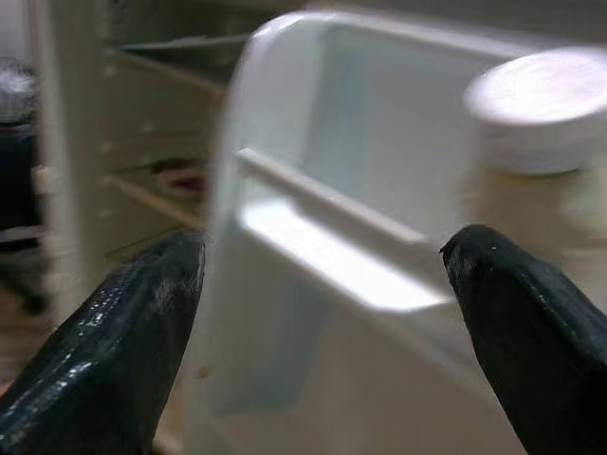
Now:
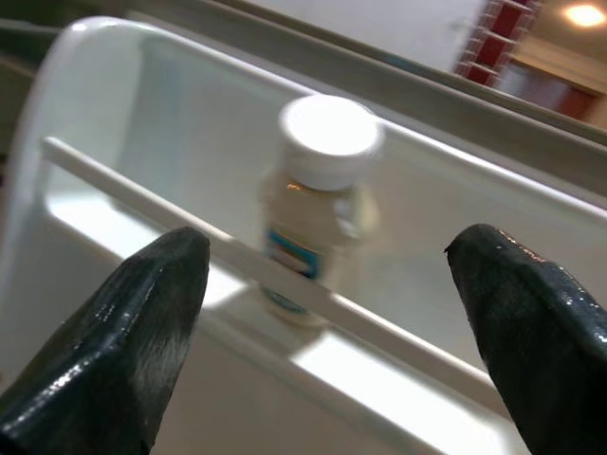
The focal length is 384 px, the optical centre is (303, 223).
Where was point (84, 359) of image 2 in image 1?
on the gripper
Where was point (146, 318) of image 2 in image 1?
on the gripper
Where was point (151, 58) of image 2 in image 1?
[333, 50]
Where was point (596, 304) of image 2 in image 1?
on the gripper
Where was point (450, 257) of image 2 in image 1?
on the gripper
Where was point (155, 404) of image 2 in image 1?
on the gripper
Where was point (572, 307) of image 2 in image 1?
on the gripper
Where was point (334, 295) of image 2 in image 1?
hidden
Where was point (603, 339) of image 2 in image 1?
on the gripper
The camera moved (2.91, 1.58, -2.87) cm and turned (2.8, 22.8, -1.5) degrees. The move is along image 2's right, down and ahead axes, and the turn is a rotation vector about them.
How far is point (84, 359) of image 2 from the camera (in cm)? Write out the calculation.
In image 1: it moves with the camera, so can't triangulate
Depth ≈ 5.6 cm
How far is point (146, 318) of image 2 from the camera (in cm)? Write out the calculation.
In image 1: it moves with the camera, so can't triangulate
Depth ≈ 6.6 cm
